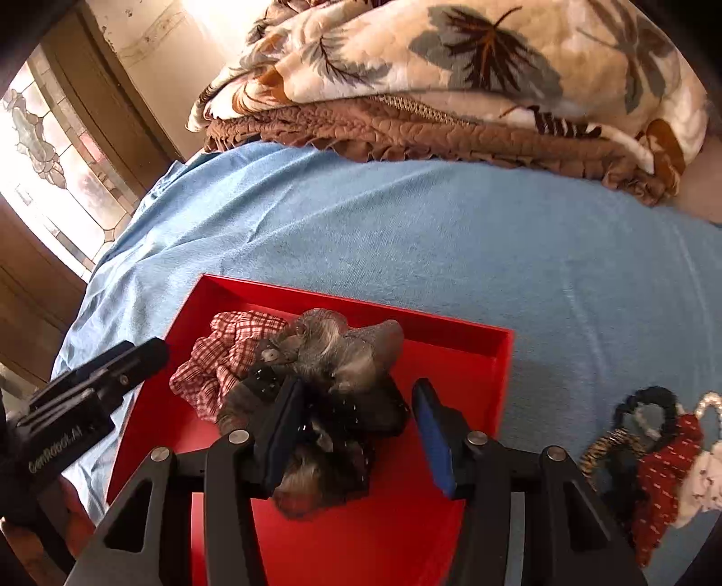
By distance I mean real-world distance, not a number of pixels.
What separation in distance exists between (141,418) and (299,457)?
0.538 feet

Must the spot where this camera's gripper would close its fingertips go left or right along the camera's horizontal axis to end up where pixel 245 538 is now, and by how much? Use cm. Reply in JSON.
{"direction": "left", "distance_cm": 2.5}

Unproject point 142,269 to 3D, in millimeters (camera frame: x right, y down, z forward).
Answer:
(-297, -58, 299)

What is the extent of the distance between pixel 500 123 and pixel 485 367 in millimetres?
247

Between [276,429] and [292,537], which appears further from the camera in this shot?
[292,537]

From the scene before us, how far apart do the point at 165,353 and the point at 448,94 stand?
0.325 m

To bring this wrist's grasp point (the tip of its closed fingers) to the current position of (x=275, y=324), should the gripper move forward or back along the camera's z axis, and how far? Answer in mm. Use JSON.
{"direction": "forward", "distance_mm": 42}

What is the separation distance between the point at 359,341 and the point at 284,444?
0.173ft

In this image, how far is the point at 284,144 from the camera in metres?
0.326

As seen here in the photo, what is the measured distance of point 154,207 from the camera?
1.274 feet

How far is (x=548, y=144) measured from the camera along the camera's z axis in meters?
0.199

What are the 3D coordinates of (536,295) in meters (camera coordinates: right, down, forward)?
(0.125, -0.012, 0.163)

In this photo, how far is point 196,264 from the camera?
276 mm

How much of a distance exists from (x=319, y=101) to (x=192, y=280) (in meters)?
0.278

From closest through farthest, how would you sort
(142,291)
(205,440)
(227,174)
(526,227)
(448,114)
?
(205,440)
(526,227)
(448,114)
(142,291)
(227,174)

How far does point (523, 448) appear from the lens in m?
0.121

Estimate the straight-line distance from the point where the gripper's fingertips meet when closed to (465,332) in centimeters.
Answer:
6.3

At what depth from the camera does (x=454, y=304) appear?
0.177 metres

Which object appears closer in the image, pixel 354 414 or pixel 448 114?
pixel 354 414

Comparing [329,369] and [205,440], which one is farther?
[205,440]

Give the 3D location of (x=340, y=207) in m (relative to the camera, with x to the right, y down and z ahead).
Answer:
(-0.015, -0.101, 0.255)

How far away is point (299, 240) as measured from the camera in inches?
9.60

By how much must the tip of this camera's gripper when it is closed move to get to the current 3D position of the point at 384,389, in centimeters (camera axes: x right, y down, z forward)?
(1.0, -0.4, -1.9)

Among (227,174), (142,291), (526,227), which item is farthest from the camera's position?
(227,174)

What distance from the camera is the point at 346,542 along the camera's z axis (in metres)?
0.114

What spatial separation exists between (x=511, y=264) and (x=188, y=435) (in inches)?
10.90

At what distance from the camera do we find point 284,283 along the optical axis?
0.224 metres
